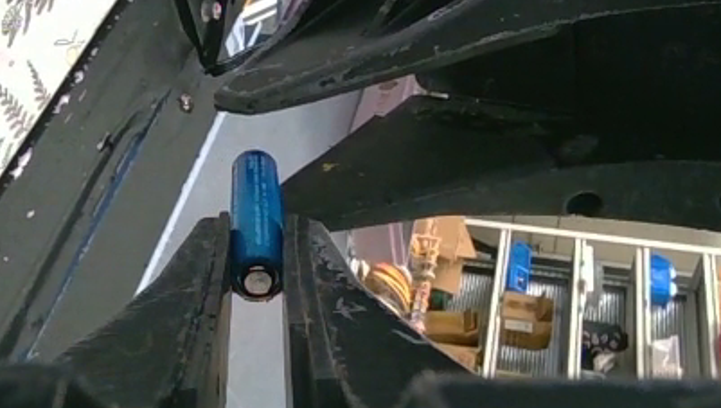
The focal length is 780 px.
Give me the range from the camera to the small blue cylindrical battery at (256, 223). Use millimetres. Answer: 147 mm from the camera.
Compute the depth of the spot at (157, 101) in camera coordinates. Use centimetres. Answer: The spot at (157, 101) sits about 39.3 cm away.
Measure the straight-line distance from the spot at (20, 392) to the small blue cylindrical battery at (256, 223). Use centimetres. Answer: Just about 11.4 cm.
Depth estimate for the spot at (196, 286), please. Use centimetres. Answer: Depth: 10.2 cm.
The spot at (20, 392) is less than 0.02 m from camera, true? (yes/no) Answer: no
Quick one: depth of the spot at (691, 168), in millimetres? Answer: 186 mm, roughly.
